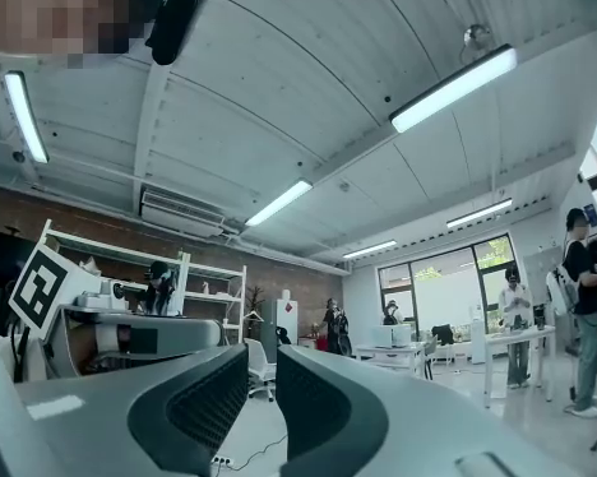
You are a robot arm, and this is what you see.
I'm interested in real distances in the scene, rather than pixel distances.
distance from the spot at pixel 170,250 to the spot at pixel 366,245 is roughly 417.9 cm
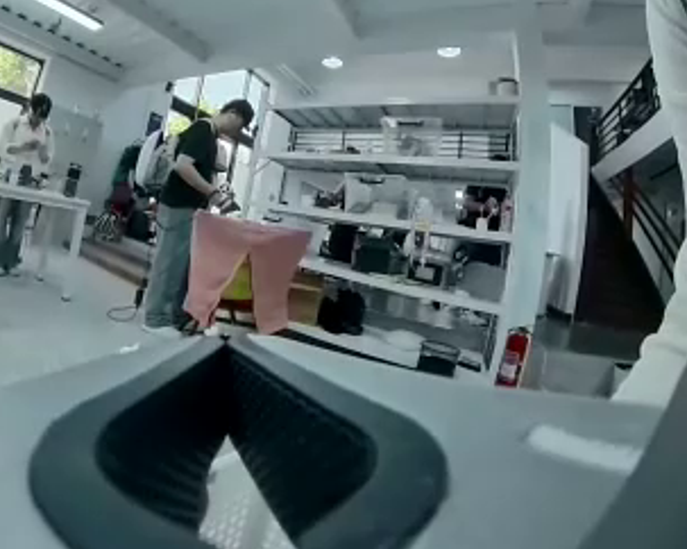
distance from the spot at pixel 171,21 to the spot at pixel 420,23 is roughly 259.7 cm
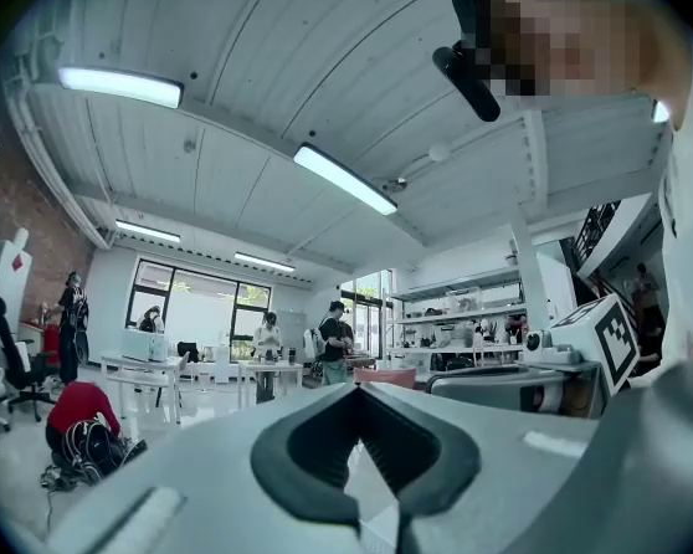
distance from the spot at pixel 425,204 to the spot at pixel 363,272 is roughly 216.8 cm
